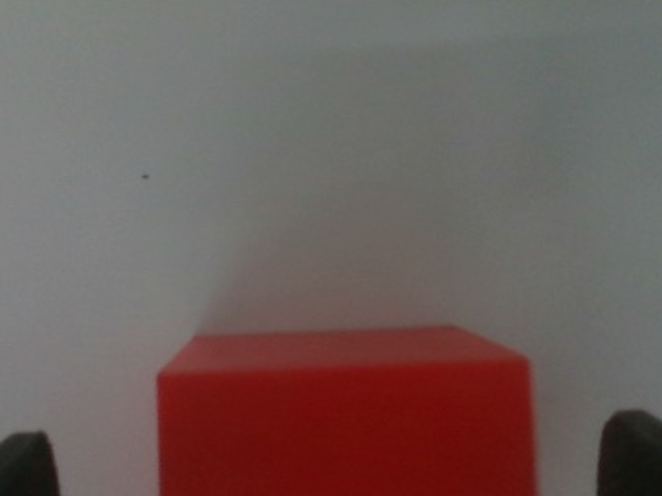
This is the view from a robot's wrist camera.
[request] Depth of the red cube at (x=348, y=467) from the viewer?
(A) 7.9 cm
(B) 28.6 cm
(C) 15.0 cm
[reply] C
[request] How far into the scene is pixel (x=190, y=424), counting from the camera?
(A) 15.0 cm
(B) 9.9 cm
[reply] A
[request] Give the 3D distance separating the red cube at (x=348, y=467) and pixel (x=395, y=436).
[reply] 1.0 cm
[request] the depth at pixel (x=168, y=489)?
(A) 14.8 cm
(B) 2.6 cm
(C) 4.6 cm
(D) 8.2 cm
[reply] A
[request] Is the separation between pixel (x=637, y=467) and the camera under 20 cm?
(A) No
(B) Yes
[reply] B
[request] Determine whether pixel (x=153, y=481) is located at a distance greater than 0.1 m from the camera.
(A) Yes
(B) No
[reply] A
